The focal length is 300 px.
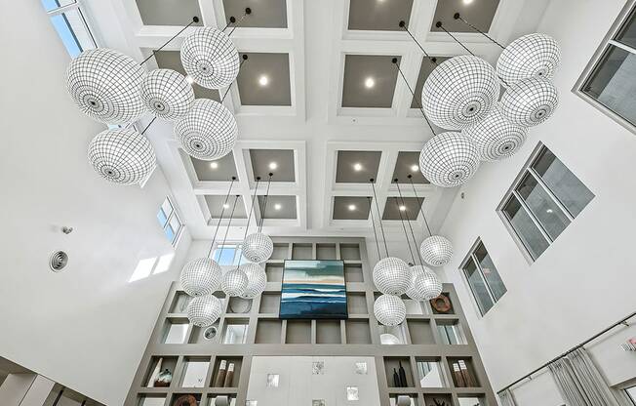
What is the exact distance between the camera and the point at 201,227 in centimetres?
750

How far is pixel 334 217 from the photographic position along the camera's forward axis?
7.47 metres

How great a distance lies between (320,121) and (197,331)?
16.4 feet

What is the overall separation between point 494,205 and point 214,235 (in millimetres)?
6314

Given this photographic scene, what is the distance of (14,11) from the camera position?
3.20 metres

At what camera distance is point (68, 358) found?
394 centimetres

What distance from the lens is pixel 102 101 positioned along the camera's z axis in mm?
2342

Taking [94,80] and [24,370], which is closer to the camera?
[94,80]

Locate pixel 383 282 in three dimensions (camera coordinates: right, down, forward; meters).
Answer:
(0.98, 1.18, 4.45)

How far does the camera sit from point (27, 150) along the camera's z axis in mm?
3354

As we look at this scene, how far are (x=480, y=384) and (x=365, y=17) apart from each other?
654 centimetres

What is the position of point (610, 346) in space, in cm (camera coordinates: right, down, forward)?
(316, 156, 324)

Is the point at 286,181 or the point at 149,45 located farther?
the point at 286,181

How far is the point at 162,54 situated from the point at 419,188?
5358mm

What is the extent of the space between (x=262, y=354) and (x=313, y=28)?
573 cm

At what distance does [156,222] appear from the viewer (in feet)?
20.1

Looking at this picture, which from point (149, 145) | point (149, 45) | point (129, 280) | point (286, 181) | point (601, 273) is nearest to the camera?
point (149, 145)

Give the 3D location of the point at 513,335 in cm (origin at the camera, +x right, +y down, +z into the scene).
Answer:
(319, 215, 488)

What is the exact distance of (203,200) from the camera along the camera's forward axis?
6.94 metres

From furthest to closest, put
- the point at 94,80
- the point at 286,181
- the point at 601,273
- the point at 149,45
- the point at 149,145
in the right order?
1. the point at 286,181
2. the point at 149,45
3. the point at 601,273
4. the point at 149,145
5. the point at 94,80

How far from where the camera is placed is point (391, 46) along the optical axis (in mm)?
4402

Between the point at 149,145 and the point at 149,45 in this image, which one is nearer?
the point at 149,145

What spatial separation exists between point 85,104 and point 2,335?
2630 mm
